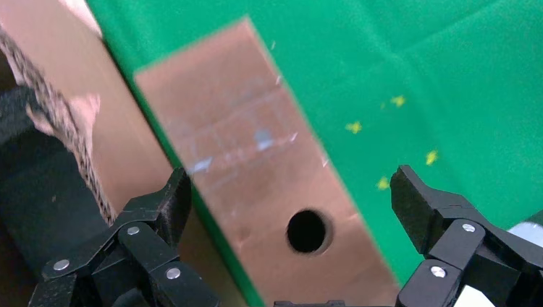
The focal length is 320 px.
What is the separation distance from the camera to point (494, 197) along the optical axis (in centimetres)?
39.6

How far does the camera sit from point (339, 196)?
0.443 feet

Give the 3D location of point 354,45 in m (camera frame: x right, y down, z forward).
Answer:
(0.100, -0.131, 0.383)

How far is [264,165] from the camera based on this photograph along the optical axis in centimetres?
13.4

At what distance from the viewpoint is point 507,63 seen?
0.403 m

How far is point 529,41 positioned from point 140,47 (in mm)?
484

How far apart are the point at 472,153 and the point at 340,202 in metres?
0.344

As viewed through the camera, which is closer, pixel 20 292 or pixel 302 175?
pixel 302 175

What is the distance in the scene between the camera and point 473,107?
0.397 m

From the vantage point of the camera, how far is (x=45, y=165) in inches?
15.51

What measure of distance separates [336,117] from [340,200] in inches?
10.21

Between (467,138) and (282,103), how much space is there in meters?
0.357

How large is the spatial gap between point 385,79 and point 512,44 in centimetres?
17.8

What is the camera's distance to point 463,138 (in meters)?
0.395

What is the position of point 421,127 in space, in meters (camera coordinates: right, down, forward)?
(0.186, -0.032, 0.391)

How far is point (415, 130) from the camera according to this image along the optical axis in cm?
39.0

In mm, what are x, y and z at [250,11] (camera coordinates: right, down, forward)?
(-24, -166, 370)

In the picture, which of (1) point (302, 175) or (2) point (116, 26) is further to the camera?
(2) point (116, 26)

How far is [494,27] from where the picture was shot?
0.402m

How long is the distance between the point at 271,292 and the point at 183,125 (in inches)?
3.18

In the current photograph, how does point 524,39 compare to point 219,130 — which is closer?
point 219,130
